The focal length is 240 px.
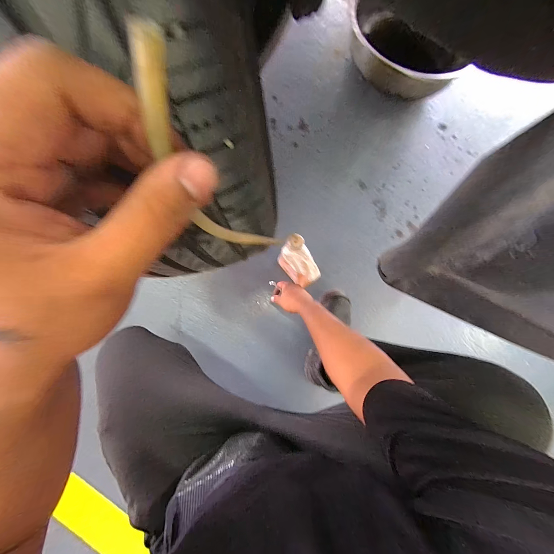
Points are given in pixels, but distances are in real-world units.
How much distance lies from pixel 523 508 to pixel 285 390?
0.632m

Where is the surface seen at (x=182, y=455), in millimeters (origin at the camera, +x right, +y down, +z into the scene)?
(-156, 296, 393)

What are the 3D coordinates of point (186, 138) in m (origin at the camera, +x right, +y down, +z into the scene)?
(-0.050, -0.076, 0.131)

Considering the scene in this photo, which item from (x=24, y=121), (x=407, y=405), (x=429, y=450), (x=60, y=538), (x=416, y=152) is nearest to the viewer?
(x=24, y=121)

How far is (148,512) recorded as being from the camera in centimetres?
35.6

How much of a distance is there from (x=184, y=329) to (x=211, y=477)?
18.88 inches

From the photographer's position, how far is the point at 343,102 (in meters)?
0.941

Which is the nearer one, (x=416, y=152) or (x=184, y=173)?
(x=184, y=173)

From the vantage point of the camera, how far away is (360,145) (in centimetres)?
91.6

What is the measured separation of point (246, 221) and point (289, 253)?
0.456m

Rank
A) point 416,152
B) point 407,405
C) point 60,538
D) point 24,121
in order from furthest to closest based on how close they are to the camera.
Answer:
point 416,152
point 60,538
point 407,405
point 24,121

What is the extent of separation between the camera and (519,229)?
11.0 cm

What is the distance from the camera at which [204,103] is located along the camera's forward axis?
0.397 ft

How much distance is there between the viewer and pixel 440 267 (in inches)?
7.22

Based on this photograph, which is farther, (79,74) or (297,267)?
(297,267)

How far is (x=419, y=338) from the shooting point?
71.3 cm

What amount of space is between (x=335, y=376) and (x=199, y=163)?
39.6 centimetres

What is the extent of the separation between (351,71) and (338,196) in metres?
0.508

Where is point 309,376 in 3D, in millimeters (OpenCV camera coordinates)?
(100, 305, 727)

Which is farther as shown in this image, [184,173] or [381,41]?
[381,41]

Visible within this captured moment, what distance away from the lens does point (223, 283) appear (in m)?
0.799

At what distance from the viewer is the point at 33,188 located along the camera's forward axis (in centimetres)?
7.6

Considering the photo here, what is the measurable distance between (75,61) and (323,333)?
1.519 feet
